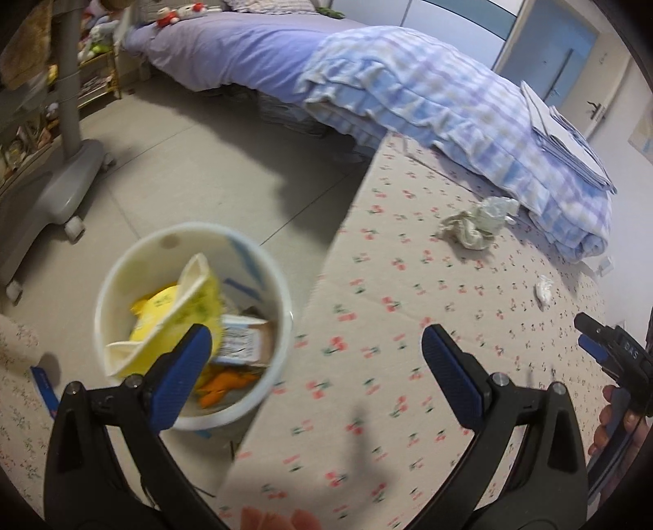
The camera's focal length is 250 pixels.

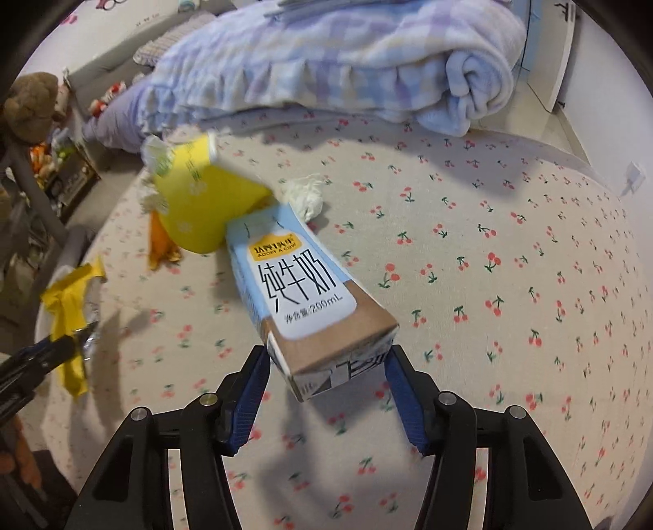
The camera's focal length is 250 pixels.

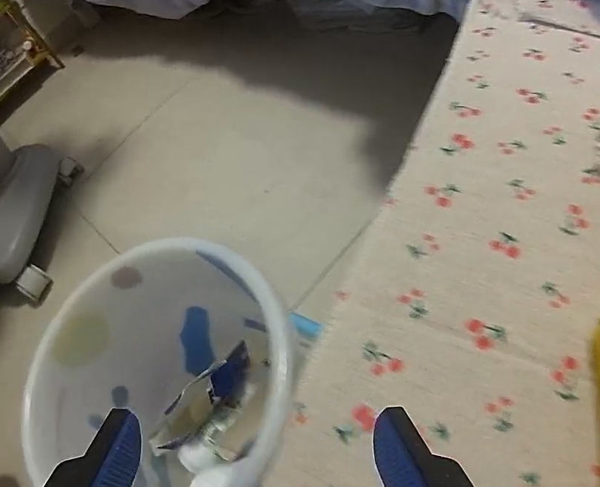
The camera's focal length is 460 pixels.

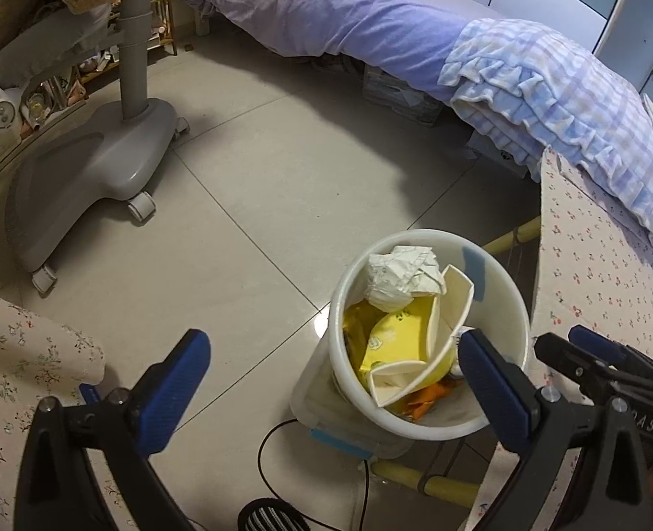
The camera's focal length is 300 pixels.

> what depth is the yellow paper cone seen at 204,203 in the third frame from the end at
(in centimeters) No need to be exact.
12 cm
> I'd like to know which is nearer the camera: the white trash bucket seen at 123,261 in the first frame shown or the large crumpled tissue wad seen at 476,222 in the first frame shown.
the white trash bucket
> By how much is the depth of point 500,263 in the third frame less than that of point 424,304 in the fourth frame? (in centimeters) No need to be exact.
5 cm
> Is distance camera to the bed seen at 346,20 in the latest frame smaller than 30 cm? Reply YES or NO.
NO
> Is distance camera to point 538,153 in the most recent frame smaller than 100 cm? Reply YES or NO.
YES
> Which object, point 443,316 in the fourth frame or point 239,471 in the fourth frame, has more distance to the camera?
point 239,471 in the fourth frame
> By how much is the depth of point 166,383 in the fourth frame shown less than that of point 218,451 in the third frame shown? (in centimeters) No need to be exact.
25 cm
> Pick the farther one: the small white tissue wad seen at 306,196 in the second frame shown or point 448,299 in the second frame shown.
the small white tissue wad seen at 306,196 in the second frame shown
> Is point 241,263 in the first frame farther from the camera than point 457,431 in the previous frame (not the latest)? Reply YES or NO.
YES
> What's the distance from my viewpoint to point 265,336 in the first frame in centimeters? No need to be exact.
24 cm
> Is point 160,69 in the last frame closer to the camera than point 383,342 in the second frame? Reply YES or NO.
NO
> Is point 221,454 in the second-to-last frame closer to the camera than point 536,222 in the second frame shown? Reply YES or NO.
NO
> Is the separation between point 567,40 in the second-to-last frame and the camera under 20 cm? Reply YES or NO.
NO
